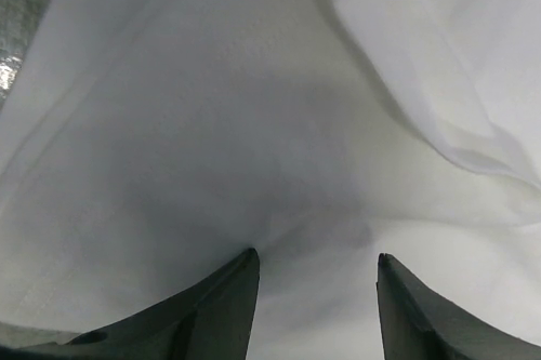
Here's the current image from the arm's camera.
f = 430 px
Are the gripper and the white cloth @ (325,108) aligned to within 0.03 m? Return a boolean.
False

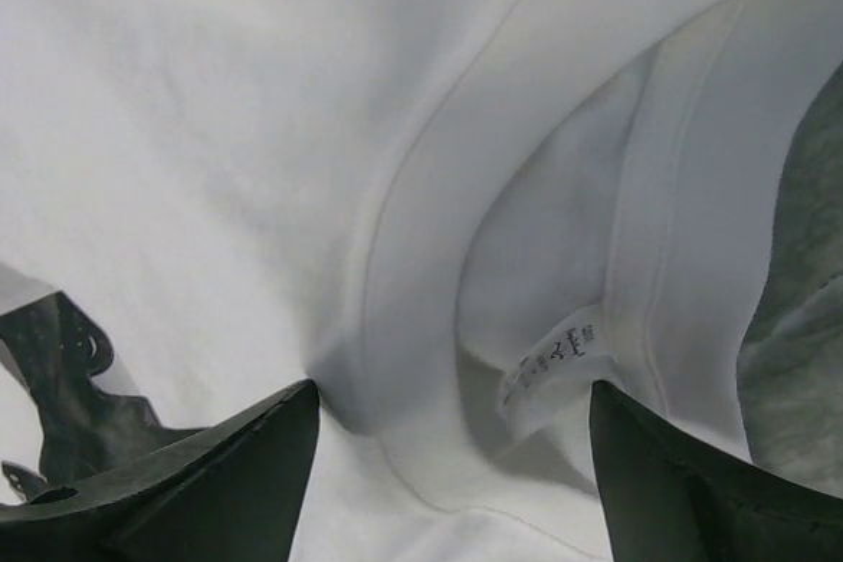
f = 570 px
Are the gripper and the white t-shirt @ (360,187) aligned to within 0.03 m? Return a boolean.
False

